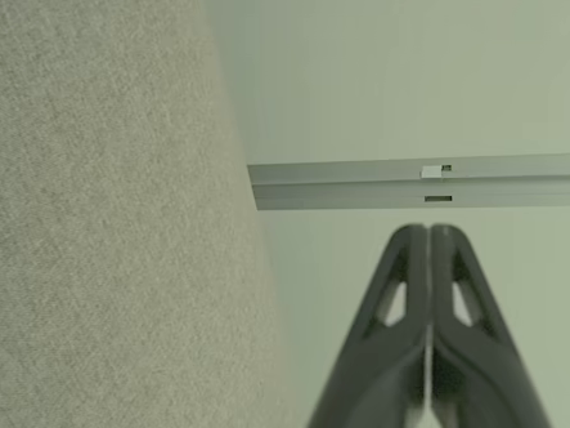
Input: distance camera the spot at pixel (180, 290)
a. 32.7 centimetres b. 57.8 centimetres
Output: a. 32.7 centimetres
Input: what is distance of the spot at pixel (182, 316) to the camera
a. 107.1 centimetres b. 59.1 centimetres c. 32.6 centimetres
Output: c. 32.6 centimetres
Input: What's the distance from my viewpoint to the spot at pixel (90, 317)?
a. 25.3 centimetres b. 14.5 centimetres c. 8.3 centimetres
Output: a. 25.3 centimetres
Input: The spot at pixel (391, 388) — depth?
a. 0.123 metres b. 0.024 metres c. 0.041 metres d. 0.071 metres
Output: d. 0.071 metres
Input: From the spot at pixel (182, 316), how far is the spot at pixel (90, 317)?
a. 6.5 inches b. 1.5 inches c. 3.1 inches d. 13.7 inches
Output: c. 3.1 inches
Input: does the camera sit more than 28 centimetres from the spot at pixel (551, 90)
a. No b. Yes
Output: b. Yes
